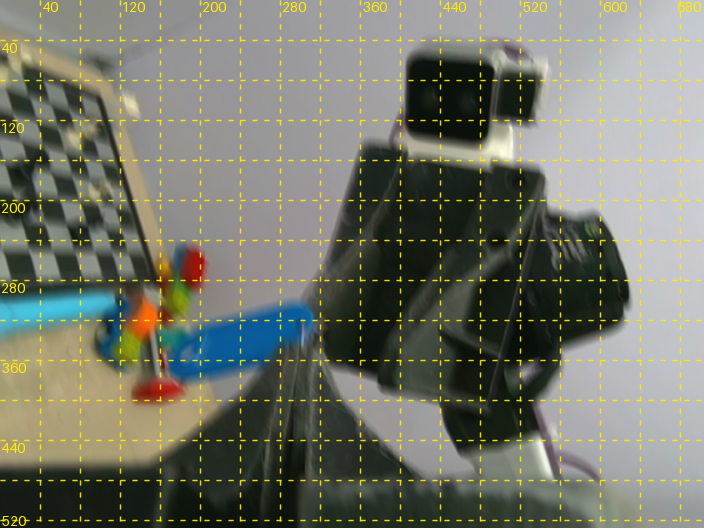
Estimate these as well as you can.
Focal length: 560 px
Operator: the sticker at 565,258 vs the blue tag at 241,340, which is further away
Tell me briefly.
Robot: My answer is the sticker.
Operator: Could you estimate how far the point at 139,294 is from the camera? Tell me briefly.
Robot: That's 77 cm.
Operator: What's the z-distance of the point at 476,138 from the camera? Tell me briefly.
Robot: About 27 cm from the camera.
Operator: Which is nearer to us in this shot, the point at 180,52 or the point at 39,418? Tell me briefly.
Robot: Closer: the point at 39,418
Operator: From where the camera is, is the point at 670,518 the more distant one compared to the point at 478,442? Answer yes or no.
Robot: Yes
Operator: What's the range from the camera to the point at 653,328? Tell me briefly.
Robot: Around 79 cm.
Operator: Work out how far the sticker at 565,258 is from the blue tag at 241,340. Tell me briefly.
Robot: About 20 cm, straight-line.
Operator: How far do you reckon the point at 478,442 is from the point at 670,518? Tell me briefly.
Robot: Straight line: 61 cm.
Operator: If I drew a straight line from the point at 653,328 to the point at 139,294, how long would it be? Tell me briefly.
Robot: Roughly 72 cm in a straight line.
